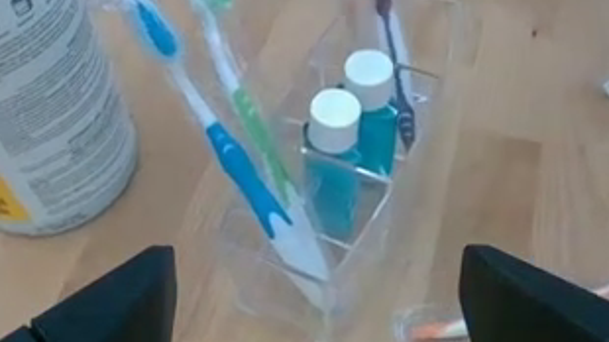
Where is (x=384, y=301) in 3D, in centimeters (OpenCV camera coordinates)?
(4.0, 6.8, 33.6)

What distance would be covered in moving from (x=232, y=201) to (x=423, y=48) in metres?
0.172

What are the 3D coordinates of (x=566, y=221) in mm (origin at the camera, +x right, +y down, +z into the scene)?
(143, 27, 361)

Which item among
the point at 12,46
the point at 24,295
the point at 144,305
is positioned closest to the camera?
the point at 144,305

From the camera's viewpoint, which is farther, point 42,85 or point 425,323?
point 425,323

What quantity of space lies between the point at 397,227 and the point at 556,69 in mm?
160

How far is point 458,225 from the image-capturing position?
0.360 meters

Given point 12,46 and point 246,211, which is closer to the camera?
point 12,46

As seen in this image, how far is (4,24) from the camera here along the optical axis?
0.242 meters

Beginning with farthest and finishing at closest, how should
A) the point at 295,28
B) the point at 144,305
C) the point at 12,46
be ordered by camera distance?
the point at 295,28
the point at 12,46
the point at 144,305

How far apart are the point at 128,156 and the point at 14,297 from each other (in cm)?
10.0

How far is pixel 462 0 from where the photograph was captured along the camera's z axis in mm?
461

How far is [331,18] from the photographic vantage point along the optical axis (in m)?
0.455

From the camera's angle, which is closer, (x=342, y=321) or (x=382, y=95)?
(x=382, y=95)

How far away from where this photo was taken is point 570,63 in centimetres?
42.5

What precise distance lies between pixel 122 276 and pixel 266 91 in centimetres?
33.5

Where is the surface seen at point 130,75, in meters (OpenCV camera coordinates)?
(-0.120, -0.066, 0.429)

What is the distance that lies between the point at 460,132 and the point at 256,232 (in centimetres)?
14.0

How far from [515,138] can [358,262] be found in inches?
5.02

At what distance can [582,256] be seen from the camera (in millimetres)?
348

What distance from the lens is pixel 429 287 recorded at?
0.340m

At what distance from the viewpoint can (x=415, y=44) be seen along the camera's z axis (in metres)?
0.438

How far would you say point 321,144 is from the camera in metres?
0.283
